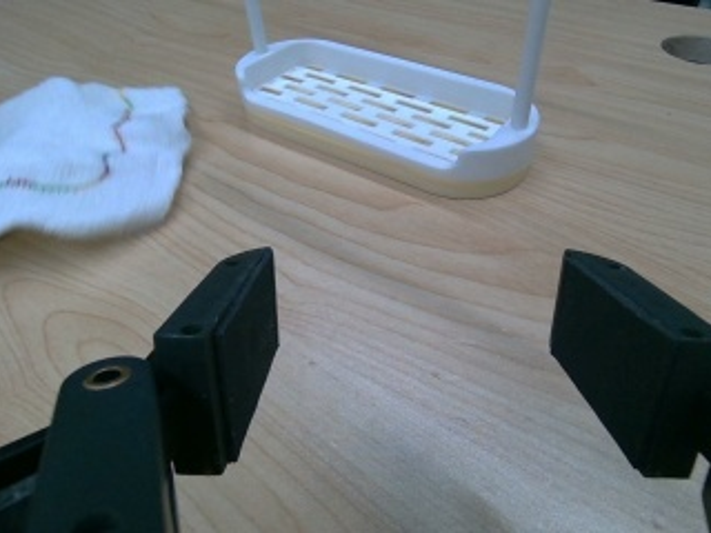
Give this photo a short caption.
Gripper above a wooden table with a white rack and cloth
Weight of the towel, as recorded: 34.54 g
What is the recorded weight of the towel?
The towel's recorded weight is 34.54 g.
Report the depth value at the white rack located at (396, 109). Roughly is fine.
25 centimeters.
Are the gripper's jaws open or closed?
Open
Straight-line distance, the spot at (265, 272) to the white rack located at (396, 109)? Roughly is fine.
17 centimeters.
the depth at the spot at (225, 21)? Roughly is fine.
38 centimeters.
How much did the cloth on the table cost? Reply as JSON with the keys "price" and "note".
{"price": null, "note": "The photo can't show what the cloth cost."}
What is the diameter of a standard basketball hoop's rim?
18 inches (about 46 cm)
